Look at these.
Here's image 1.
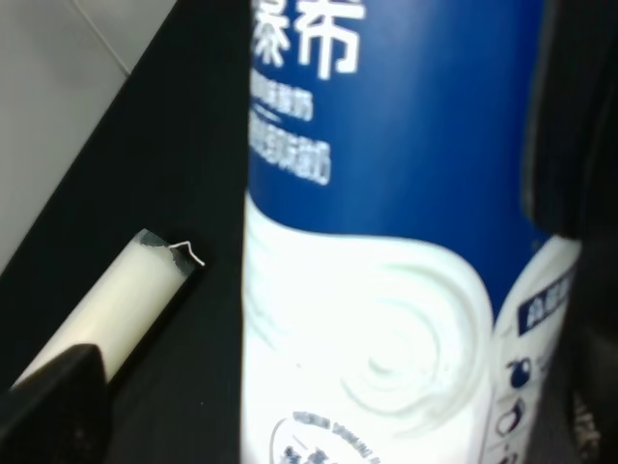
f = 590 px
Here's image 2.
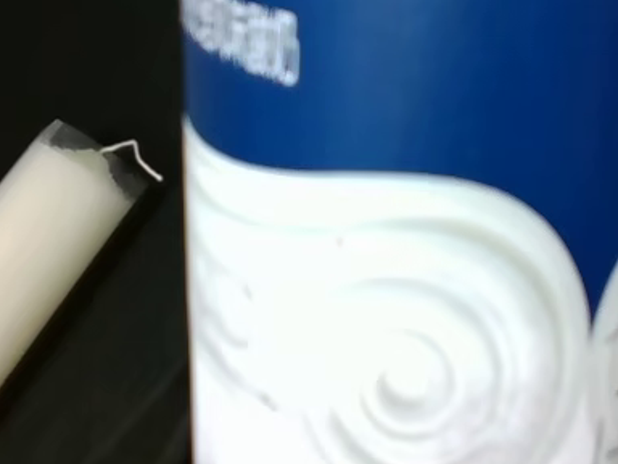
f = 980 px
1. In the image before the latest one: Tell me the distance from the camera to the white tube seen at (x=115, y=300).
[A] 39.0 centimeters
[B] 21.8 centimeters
A
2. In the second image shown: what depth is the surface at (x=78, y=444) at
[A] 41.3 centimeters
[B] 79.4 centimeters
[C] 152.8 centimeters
A
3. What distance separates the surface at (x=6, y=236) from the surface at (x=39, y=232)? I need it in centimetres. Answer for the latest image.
1.2 centimeters
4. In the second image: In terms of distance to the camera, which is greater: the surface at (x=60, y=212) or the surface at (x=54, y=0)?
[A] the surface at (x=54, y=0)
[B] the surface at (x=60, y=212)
A
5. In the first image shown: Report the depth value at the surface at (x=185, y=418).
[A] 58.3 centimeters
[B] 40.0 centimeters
B
